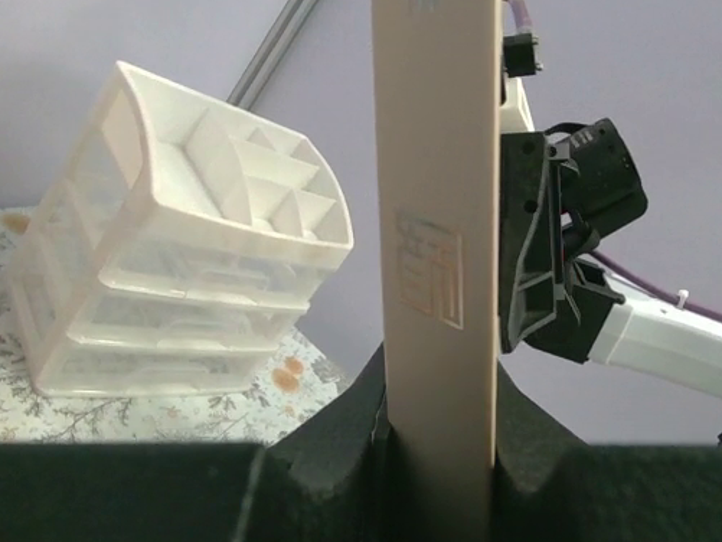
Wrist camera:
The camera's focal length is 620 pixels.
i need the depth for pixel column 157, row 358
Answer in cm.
64.6
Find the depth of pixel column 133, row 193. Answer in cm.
53.1
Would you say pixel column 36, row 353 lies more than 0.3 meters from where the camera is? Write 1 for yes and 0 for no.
1
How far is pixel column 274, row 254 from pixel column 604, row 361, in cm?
32.8
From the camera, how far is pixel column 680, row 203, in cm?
75.3
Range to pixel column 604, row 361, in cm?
42.8
